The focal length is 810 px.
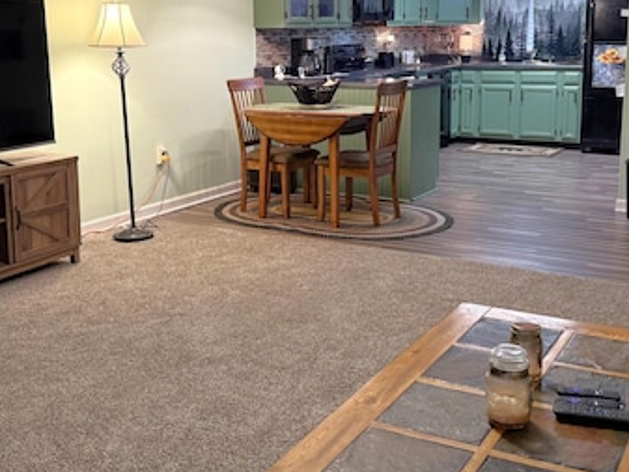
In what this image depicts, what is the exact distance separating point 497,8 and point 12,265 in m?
7.03

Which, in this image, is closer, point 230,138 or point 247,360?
point 247,360

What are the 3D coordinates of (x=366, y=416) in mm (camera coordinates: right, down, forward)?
(120, 413, 1919)

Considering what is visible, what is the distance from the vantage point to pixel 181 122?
5964 mm

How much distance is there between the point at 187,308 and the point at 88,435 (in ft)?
3.95

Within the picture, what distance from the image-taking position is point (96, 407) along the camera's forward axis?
115 inches

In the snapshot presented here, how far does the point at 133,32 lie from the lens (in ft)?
15.7

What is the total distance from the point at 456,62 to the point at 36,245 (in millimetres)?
6327

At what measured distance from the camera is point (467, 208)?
5.87 m

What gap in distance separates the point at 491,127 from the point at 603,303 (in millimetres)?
5312

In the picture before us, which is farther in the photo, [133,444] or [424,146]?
[424,146]

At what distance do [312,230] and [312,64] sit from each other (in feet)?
7.19

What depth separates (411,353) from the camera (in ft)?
7.44

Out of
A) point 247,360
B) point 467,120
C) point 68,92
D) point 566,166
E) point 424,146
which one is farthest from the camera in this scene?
point 467,120

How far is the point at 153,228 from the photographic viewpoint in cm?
537

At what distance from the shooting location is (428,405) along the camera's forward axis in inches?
77.6

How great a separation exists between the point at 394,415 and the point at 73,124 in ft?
12.3

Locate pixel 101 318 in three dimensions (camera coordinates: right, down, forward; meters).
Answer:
(-0.98, 0.37, 3.78)

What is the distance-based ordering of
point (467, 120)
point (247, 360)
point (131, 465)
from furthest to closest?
point (467, 120)
point (247, 360)
point (131, 465)

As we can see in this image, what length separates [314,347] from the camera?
3411mm

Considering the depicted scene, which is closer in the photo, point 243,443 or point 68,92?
point 243,443

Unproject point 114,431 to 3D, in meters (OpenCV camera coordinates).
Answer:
(-0.66, 0.64, 2.76)

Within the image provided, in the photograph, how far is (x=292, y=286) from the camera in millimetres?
4185
